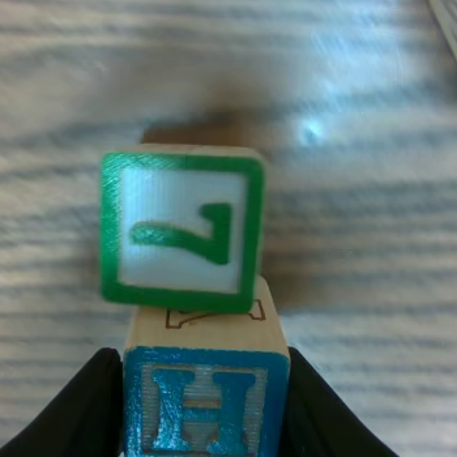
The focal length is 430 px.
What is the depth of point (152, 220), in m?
0.079
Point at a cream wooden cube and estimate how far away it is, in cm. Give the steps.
Location: (206, 359)
Endpoints: (126, 367), (289, 367)
Size in pixels = 289 − 126 = 163 px
Physical size ≈ 2.8 cm
Depth = focal length × physical size / size in pixels = 430 × 2.8 / 163 = 7.4 cm
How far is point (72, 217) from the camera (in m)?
0.112
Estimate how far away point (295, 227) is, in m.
0.106
